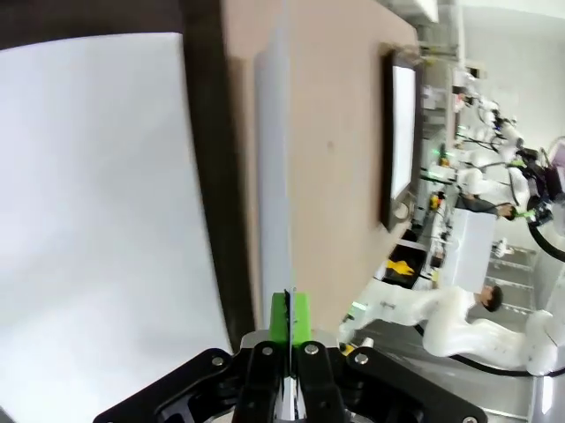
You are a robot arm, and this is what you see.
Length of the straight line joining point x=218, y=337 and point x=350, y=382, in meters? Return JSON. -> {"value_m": 0.224}
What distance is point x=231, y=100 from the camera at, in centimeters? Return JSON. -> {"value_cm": 21.8}
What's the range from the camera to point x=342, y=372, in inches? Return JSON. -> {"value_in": 3.9}
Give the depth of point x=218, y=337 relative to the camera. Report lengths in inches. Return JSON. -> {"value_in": 11.6}
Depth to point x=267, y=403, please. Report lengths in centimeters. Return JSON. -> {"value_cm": 8.1}
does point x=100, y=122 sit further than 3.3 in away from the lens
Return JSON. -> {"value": true}
